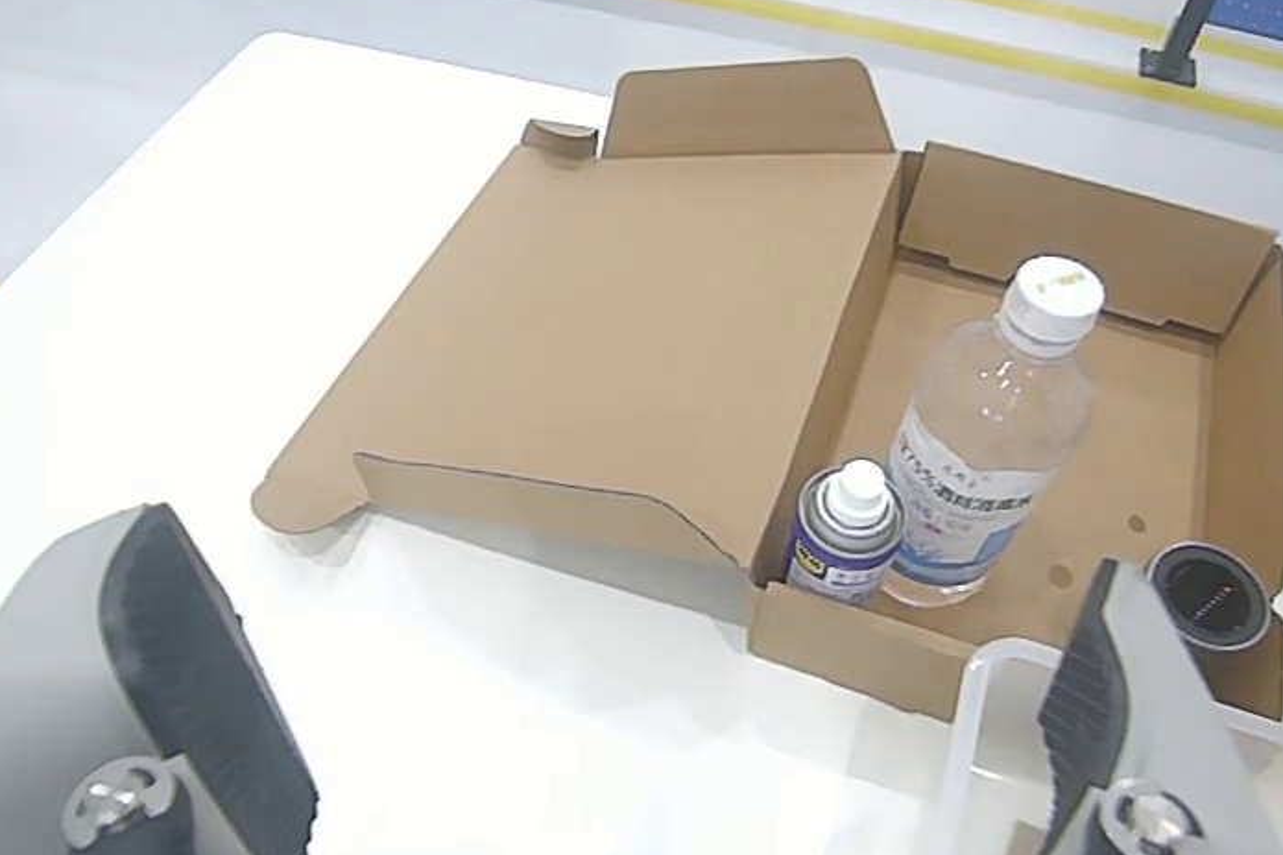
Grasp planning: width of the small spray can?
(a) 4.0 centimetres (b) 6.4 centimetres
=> a
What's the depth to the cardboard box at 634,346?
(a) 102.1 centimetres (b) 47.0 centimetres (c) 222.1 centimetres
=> b
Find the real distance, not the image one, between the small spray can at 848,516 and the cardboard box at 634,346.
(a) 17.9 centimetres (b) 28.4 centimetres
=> a
